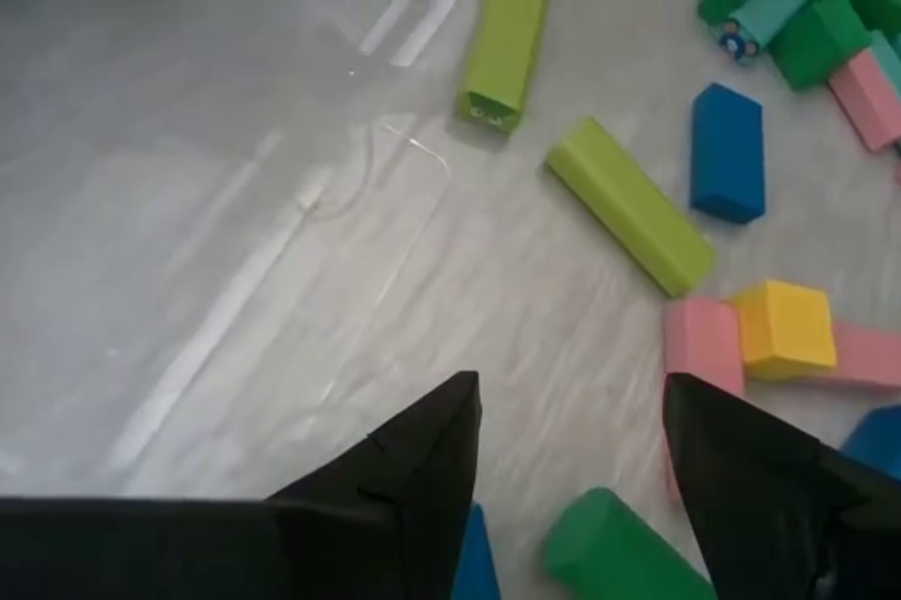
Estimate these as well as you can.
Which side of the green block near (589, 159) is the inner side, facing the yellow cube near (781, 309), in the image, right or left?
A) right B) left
A

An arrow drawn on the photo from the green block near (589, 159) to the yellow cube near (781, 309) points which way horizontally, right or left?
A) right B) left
A

